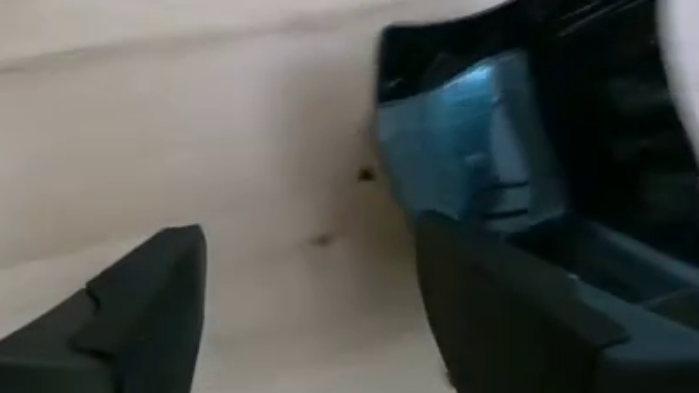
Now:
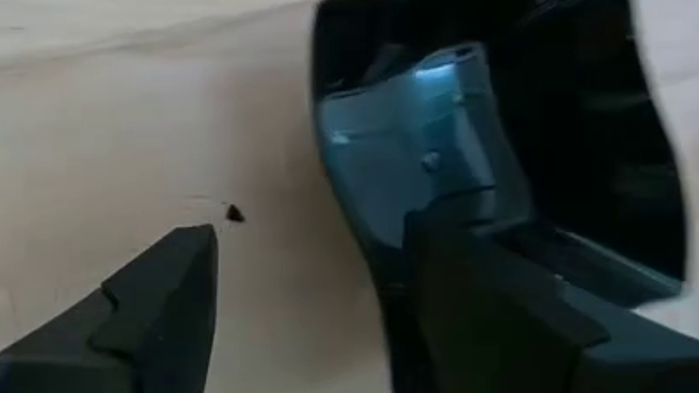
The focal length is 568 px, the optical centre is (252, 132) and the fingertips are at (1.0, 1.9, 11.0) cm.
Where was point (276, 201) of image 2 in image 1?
[344, 177]
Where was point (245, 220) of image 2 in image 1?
[317, 191]
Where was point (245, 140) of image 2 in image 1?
[317, 124]
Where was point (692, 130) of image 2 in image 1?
out of view
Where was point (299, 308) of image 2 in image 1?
[366, 274]
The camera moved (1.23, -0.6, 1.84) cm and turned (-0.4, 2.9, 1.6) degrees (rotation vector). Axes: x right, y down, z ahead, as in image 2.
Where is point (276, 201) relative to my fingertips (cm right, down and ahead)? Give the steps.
In image 1: (344, 177)
Lens distortion: small
Without the rotation = (344, 177) rotated by (0.4, -2.9, -1.6) degrees = (316, 171)
Parallax in x = 316 - 276 = 40 px
Pixels from centre = 316 - 252 = 64 px
Depth = (focal length · move right - pixels from centre · move ahead) / parallax = (568 · 1.23 - 64 · 1.84) / 40 = (698.64 - 117.76) / 40 = 580.88 / 40 = 14.5 cm
Right of the camera = (x - centre x) · depth / focal length = (276 - 252) · 14.5 / 568 = 0.6 cm
Down from the camera = (y - centre y) · depth / focal length = (201 - 132) · 14.5 / 568 = 1.8 cm
From the fingertips = (right, down, depth) - fingertips = (0.6, 1.8, 14.5) - (1.0, 1.9, 11.0) = (-0.4, -0.1, 3.5) cm
Between the fingers? no
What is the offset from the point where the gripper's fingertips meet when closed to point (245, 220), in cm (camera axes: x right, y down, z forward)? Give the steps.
In image 1: (317, 191)
Lens distortion: small
Without the rotation = (317, 191) rotated by (0.4, -2.9, -1.6) degrees = (290, 185)
Parallax in x = 290 - 245 = 45 px
Pixels from centre = 290 - 252 = 38 px
Depth = (focal length · move right - pixels from centre · move ahead) / parallax = (568 · 1.23 - 38 · 1.84) / 45 = (698.64 - 69.92) / 45 = 628.72 / 45 = 14.0 cm
Right of the camera = (x - centre x) · depth / focal length = (245 - 252) · 14.0 / 568 = -0.2 cm
Down from the camera = (y - centre y) · depth / focal length = (220 - 132) · 14.0 / 568 = 2.2 cm
From the fingertips = (right, down, depth) - fingertips = (-0.2, 2.2, 14.0) - (1.0, 1.9, 11.0) = (-1.2, 0.3, 3.0) cm
Between the fingers? no
